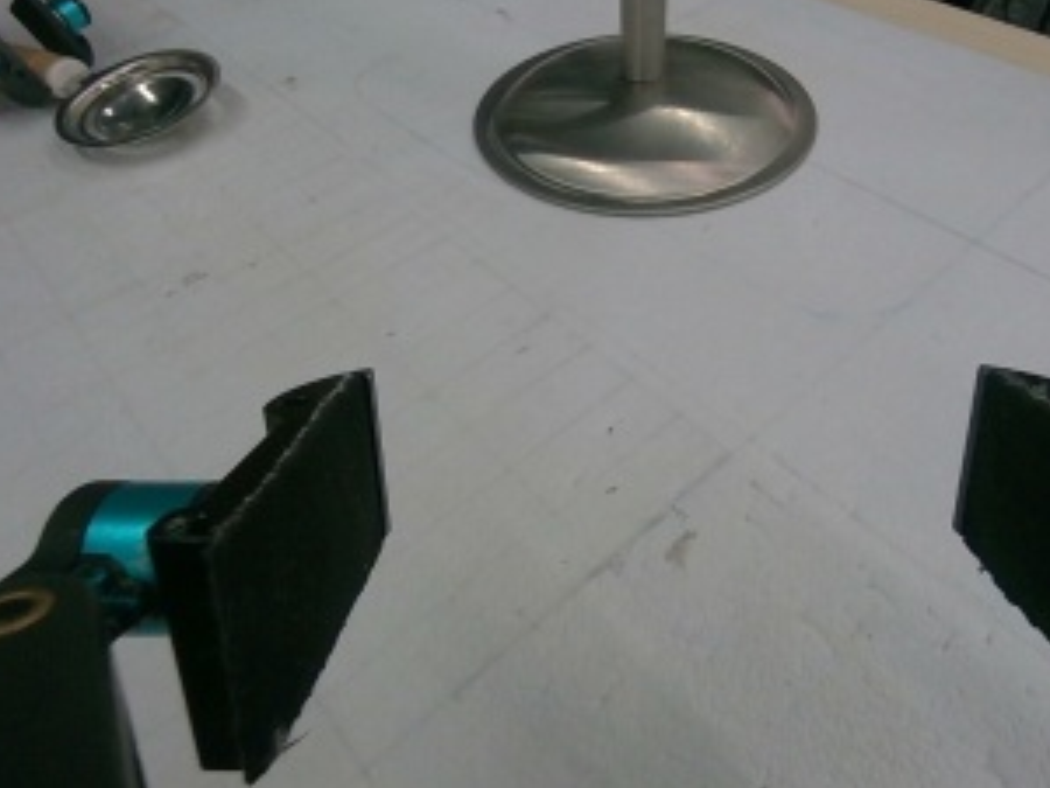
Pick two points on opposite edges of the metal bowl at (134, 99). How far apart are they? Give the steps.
True size ≈ 7.2 cm
Edge pixels: (56, 126), (218, 72)
Size in the image = √((218 - 56)² + (126 - 72)²) = 171 px
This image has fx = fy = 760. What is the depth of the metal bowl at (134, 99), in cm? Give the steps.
Depth = focal length × true size / size in the image = 760 × 7.2 / 171 = 32.0 cm
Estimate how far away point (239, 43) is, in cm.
39.9
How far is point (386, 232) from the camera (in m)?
0.284
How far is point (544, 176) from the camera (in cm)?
29.6
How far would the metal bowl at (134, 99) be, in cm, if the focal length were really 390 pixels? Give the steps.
Depth = focal length × true size / size in the image = 390 × 7.2 / 171 = 16.4 cm
